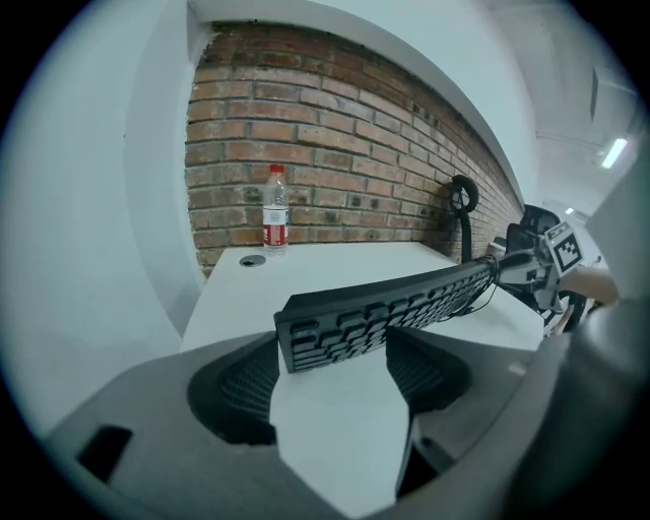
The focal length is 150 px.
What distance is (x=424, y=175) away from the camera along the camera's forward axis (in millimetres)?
547

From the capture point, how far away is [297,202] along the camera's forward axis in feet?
1.41

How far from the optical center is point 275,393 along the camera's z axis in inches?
4.76

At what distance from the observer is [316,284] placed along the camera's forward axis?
30.3cm

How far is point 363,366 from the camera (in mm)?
159

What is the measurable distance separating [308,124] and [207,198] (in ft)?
1.11

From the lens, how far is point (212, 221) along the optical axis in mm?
363

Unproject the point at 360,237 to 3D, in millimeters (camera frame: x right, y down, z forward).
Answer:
(114, -76, 561)

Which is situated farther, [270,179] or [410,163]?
[410,163]

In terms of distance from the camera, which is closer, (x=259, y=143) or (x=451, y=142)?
(x=259, y=143)

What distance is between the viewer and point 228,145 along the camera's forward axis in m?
0.30

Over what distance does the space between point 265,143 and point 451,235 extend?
3.444 feet

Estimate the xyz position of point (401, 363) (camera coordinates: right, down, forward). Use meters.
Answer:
(0.039, 0.056, 0.068)

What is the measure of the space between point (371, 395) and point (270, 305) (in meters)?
0.19

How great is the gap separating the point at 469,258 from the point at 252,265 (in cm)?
71.3

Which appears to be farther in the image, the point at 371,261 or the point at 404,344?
the point at 371,261

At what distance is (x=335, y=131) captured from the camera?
0.38 meters
